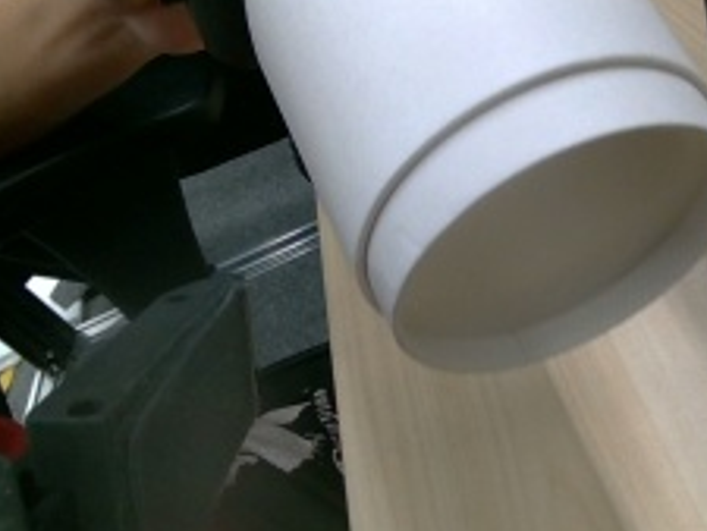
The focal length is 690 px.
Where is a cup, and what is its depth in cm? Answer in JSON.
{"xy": [501, 124], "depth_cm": 9.1}
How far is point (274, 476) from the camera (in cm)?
33.4
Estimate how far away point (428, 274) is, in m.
0.100
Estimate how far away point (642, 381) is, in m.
0.233
